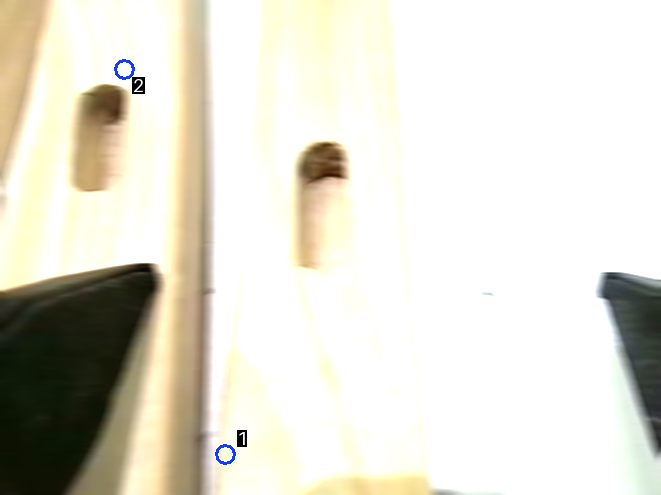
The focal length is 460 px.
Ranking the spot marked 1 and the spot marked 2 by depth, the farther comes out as the spot marked 2.
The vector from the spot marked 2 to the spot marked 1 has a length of 9 centimeters.
